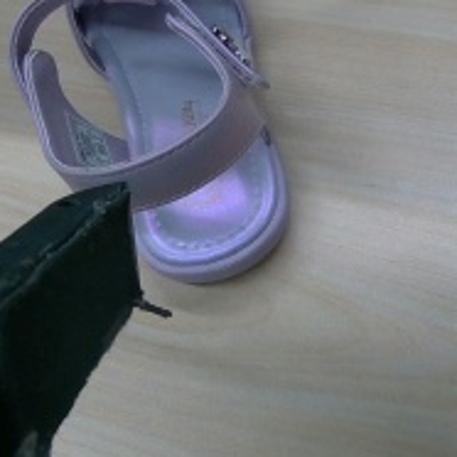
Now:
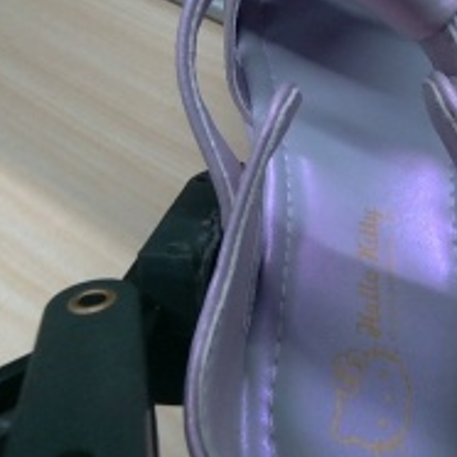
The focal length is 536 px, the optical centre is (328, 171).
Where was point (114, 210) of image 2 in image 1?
out of view
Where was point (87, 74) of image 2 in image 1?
out of view
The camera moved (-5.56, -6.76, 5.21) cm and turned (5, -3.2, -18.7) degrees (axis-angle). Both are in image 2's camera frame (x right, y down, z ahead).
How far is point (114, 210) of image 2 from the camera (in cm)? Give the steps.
In image 1: out of view, so can't triangulate
Depth by eye ≈ 18.9 cm
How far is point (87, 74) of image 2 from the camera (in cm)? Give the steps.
In image 1: out of view, so can't triangulate
Depth by eye ≈ 22.7 cm
